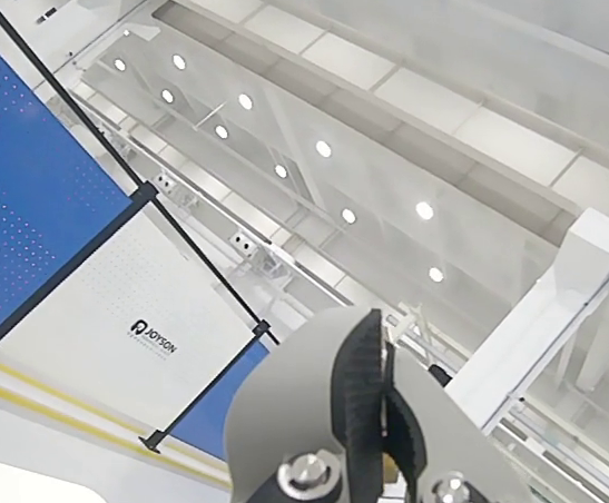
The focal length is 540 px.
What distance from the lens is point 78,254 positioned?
8.183ft

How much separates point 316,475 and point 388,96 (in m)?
6.54

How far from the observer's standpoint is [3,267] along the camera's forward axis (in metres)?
2.31

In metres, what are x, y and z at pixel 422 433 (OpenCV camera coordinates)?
(0.024, 0.038, 0.106)

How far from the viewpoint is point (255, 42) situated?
7259 millimetres

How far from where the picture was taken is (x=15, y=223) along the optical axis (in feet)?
7.44

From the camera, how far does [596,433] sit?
613.1cm

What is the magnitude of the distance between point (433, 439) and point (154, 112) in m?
9.45

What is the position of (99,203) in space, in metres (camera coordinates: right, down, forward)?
(-0.850, -0.190, 2.479)

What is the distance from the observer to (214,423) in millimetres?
3741

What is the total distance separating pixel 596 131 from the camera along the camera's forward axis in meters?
5.25

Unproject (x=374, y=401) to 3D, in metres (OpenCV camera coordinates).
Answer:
(0.016, 0.035, 0.124)

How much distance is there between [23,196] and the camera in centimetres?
224.6

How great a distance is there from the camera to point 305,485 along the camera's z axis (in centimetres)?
9.4
